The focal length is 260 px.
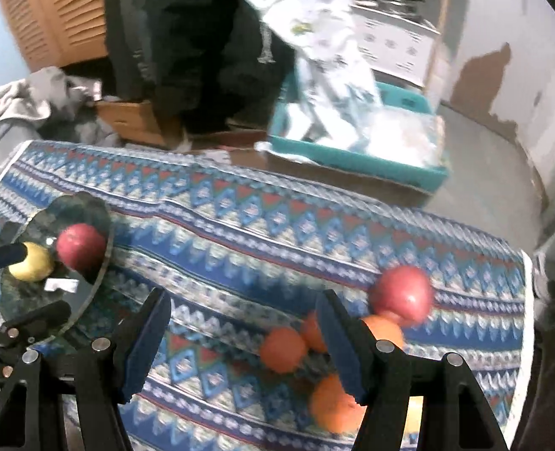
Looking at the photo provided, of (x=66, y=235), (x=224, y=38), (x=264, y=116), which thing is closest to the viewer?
(x=66, y=235)

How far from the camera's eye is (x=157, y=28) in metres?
0.358

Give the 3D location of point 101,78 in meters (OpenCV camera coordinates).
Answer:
(-0.691, -0.611, 0.761)

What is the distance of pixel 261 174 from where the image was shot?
351mm

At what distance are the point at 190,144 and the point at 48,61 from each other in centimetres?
74.2

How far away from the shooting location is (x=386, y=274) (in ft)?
0.839

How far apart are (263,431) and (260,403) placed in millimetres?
33

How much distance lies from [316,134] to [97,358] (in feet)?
1.697

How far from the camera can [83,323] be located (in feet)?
0.808

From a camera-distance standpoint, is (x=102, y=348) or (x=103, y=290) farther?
(x=103, y=290)

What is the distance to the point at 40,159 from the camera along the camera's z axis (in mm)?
391

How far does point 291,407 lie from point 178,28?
0.621 meters

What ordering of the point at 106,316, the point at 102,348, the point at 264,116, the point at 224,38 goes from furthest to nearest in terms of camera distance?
the point at 264,116, the point at 224,38, the point at 106,316, the point at 102,348

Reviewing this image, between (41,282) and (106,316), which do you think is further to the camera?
(41,282)

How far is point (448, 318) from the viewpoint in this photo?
0.900ft

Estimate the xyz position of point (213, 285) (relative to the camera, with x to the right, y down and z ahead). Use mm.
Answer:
(-72, 69, 287)

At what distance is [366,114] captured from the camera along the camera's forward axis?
1.472 feet

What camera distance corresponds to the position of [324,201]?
332 mm

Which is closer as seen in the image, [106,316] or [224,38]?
[106,316]

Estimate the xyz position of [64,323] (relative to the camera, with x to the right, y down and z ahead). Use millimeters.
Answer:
(-131, 63, 115)

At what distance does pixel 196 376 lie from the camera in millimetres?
234

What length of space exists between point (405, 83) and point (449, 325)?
0.569 metres

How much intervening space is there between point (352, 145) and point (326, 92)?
11.2cm
